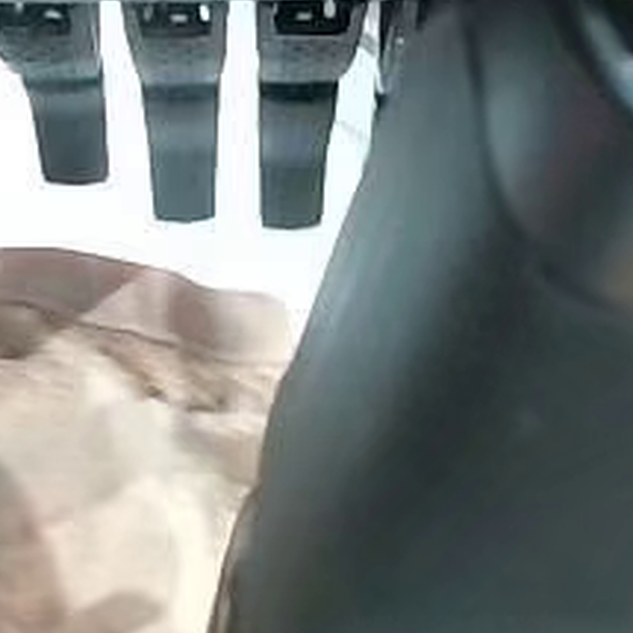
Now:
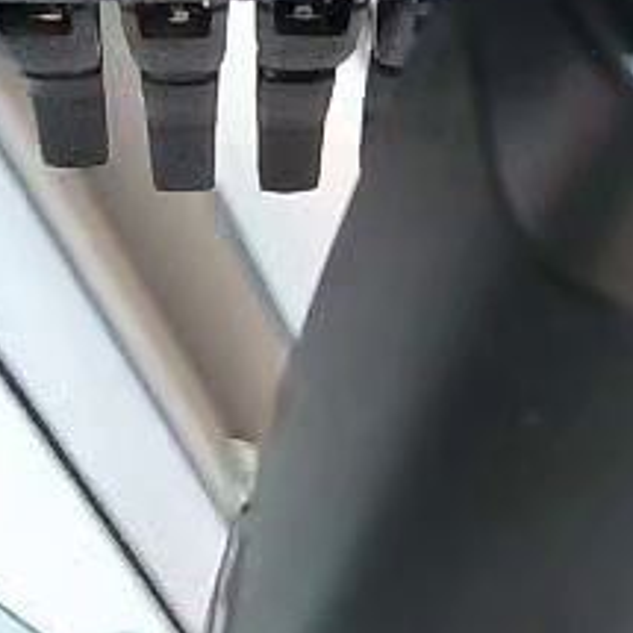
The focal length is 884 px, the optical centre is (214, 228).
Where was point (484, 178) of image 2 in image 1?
on the gripper
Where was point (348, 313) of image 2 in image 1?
on the gripper
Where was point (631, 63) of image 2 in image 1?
on the gripper
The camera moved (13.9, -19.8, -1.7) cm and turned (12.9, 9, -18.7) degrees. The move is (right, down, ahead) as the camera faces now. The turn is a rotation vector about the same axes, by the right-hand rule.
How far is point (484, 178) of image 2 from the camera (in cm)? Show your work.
In image 1: it moves with the camera, so can't triangulate
Depth ≈ 5.3 cm
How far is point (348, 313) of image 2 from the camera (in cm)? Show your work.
In image 1: it moves with the camera, so can't triangulate
Depth ≈ 6.9 cm
